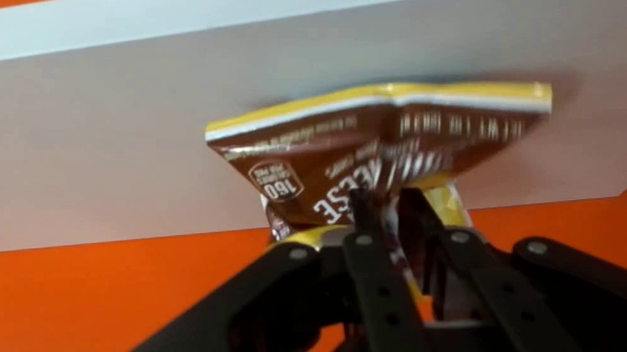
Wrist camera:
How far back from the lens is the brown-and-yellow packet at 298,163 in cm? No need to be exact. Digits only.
16
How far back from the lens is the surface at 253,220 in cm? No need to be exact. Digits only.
32
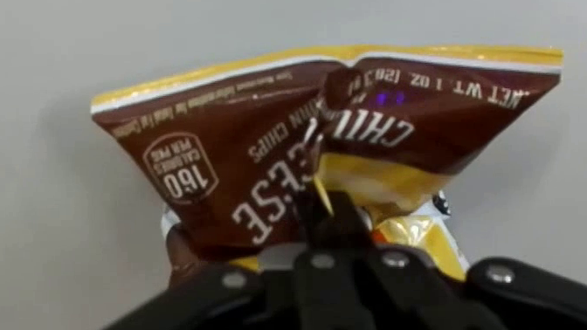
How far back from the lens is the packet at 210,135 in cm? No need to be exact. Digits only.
15
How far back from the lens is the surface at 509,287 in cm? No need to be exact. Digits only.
12
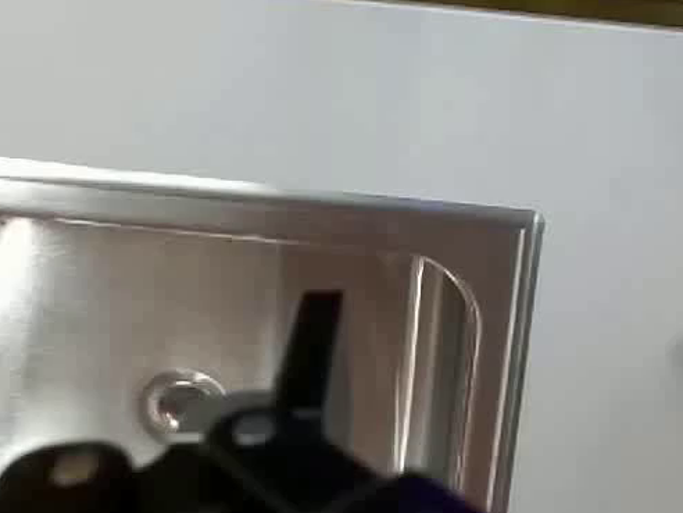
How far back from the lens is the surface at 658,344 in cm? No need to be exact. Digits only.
61
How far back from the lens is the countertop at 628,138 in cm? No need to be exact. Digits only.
57
